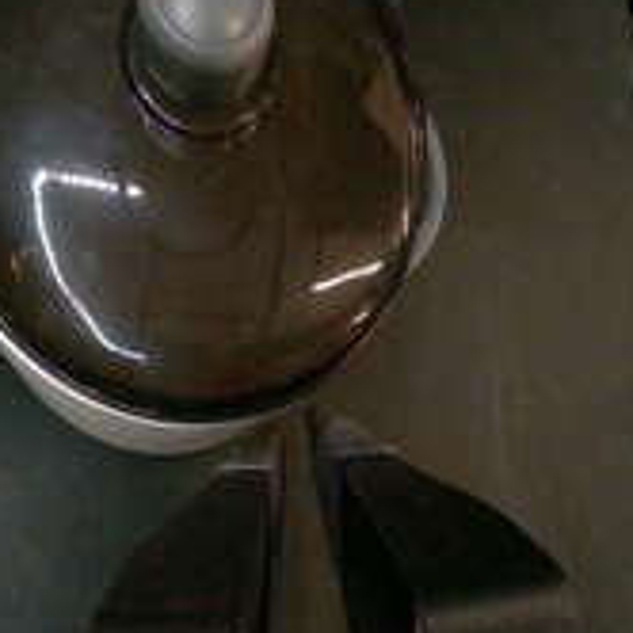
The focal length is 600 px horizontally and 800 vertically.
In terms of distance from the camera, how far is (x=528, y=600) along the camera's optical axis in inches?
2.85

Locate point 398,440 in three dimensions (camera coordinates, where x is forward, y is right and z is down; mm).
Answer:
(199, 27, 31)

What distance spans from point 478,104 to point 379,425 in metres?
0.12

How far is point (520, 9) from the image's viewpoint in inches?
10.80

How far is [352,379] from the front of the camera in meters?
0.20

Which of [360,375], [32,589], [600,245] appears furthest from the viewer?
[600,245]

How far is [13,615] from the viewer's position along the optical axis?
14.9cm

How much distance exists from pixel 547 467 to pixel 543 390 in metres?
0.02

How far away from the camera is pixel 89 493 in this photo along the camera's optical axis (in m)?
0.16

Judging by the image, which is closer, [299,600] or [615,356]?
[299,600]

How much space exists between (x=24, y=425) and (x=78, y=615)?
1.66 inches

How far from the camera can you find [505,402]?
0.22 meters

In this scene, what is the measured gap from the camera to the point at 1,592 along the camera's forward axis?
0.15 meters

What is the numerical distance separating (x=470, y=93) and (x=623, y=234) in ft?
0.26

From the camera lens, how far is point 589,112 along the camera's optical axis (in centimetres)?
27.2

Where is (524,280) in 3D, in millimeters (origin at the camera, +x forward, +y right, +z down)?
(235, 80, -10)

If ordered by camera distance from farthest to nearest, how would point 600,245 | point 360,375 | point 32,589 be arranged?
1. point 600,245
2. point 360,375
3. point 32,589

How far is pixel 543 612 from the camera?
72 millimetres

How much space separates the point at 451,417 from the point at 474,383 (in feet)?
0.05

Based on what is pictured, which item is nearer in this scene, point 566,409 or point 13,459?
point 13,459

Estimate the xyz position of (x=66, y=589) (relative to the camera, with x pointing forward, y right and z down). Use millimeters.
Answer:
(155, -67, 55)

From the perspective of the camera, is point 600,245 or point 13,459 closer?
point 13,459

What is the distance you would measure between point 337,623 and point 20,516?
0.09 m
